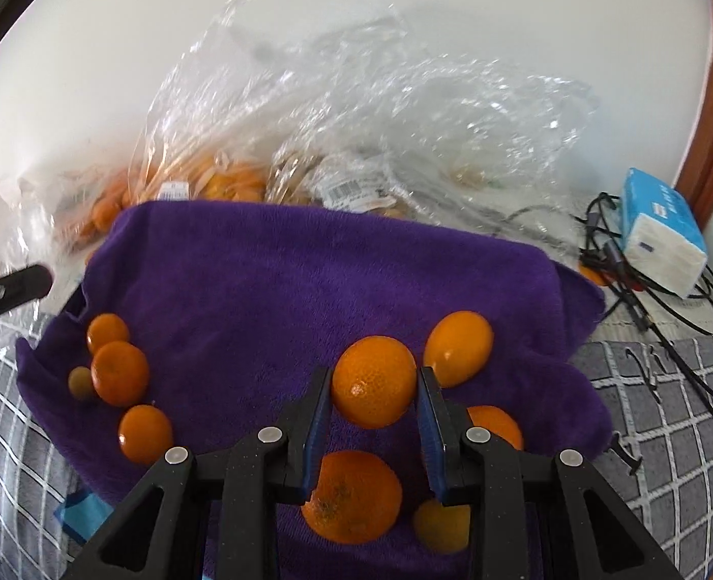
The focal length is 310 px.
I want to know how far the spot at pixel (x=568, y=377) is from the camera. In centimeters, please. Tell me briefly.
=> 11.2cm or so.
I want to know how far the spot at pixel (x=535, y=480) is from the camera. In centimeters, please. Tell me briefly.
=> 5.8cm or so.
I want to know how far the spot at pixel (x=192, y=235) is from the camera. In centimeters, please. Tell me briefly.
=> 22.4cm or so.
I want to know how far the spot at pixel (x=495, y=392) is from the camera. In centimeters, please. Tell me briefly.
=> 14.4cm or so.
